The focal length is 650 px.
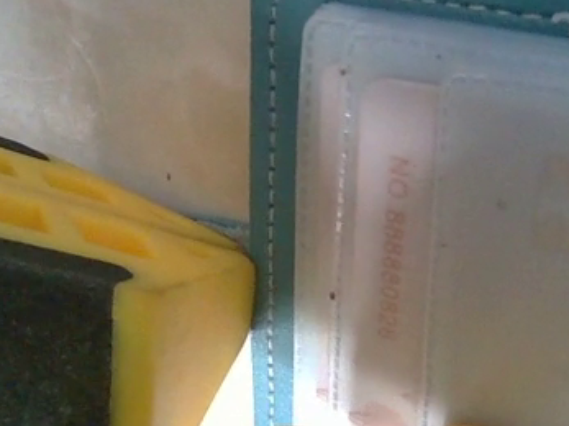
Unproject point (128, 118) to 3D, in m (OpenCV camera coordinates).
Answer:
(-0.025, -0.016, 0.111)

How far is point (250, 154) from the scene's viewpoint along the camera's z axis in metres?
0.10

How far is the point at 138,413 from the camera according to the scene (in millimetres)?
74

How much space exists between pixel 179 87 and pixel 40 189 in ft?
0.09

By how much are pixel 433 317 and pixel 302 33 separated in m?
0.04

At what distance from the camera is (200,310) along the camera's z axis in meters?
0.08

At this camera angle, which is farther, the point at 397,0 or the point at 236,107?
the point at 236,107

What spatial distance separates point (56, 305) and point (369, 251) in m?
0.04

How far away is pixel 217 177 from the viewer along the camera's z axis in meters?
0.11

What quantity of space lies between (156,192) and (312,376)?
0.04m

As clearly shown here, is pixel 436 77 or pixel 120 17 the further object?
pixel 120 17

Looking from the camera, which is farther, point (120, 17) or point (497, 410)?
point (120, 17)

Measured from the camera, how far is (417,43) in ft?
0.24

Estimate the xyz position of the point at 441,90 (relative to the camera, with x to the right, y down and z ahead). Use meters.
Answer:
(0.018, -0.014, 0.072)

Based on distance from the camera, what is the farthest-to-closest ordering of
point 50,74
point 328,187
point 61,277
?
point 50,74 → point 328,187 → point 61,277

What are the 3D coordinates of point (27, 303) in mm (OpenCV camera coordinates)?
(-24, 9, 64)

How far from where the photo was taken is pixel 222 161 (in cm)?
10.4

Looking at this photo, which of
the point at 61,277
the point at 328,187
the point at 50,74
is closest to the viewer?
the point at 61,277

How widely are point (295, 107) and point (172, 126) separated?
2.8cm

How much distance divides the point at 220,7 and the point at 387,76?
0.03 meters

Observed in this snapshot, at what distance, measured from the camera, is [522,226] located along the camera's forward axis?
0.07 metres

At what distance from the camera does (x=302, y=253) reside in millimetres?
94

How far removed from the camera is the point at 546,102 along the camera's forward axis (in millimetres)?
66
